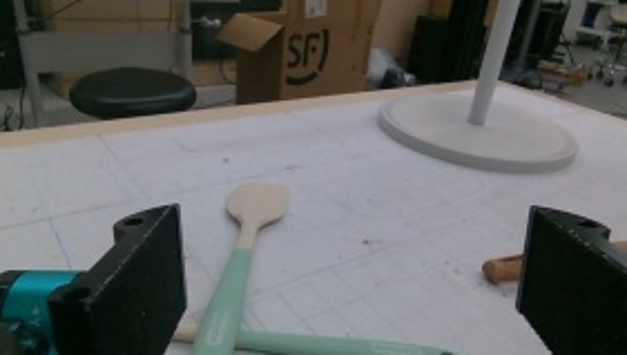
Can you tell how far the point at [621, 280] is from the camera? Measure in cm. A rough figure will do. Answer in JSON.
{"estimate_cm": 7}

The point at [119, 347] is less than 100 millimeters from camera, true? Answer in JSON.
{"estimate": true}

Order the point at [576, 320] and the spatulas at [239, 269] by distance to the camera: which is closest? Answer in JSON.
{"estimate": "point at [576, 320]"}

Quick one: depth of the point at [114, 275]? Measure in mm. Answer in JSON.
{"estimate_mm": 75}

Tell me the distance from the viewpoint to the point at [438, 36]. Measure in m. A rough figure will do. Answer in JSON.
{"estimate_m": 3.11}

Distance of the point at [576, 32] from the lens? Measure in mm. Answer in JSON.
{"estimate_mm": 4496}

